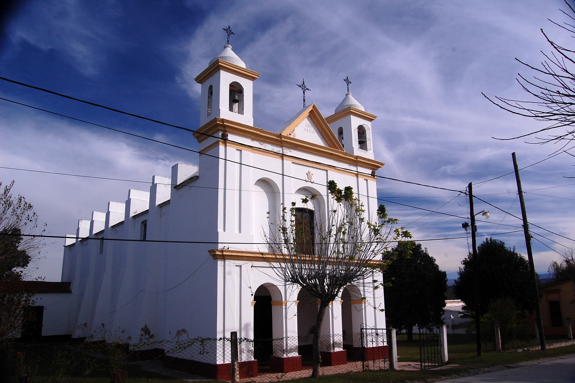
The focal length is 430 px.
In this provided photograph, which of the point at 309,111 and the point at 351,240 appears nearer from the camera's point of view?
the point at 351,240

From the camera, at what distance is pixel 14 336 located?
13.7 metres

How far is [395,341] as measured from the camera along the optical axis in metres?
15.4

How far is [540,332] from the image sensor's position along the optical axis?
2064cm

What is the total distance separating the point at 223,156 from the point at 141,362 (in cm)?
870

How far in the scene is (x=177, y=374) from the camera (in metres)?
14.6

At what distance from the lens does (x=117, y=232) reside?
24.8 meters

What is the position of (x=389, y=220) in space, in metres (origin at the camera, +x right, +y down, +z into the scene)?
(3.46, 0.99, 14.41)

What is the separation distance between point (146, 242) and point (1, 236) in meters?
6.22

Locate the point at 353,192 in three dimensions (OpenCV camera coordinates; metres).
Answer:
(3.12, 0.03, 19.95)

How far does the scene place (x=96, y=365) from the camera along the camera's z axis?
1384cm

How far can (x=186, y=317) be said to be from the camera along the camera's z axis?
1581 centimetres

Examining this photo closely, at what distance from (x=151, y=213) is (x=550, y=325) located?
101 feet

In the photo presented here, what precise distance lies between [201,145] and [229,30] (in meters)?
5.32

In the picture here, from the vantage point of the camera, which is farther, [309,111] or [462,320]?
[462,320]

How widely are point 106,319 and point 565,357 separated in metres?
21.8

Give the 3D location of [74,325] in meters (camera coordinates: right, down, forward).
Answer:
(-13.09, 8.23, 26.09)

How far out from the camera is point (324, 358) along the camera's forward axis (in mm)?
16828

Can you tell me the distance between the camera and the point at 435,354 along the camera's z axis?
19.1 m

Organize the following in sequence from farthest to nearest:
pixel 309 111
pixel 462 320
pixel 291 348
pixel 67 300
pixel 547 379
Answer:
pixel 462 320, pixel 67 300, pixel 309 111, pixel 291 348, pixel 547 379

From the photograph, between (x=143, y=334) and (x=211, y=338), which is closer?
(x=211, y=338)

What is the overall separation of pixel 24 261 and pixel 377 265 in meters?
15.1

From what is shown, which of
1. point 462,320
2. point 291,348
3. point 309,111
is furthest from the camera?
point 462,320
